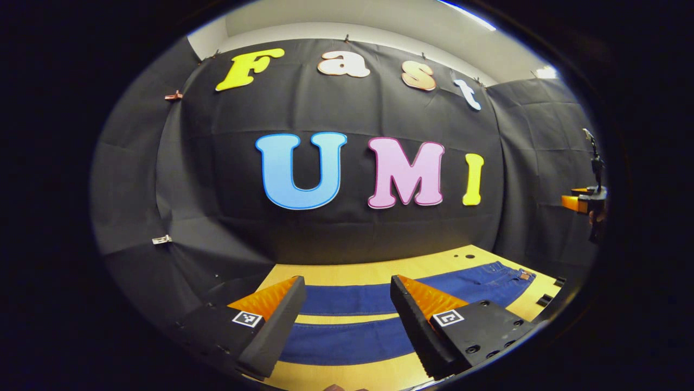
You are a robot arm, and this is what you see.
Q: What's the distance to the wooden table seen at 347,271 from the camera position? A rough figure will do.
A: The wooden table seen at 347,271 appears at a camera distance of 0.69 metres.
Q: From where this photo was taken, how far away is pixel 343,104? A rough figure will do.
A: The distance from the camera to pixel 343,104 comes out to 0.59 metres.
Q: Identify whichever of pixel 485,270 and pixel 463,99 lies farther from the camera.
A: Given pixel 485,270 and pixel 463,99, the farther one from the lens is pixel 463,99.
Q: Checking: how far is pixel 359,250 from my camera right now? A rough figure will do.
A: Looking through the camera, pixel 359,250 is about 0.72 metres away.
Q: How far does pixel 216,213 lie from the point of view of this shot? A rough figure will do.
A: Along the camera's viewing axis, pixel 216,213 is 0.58 metres out.
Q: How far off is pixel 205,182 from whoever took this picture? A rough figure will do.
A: The range from the camera to pixel 205,182 is 0.56 metres.
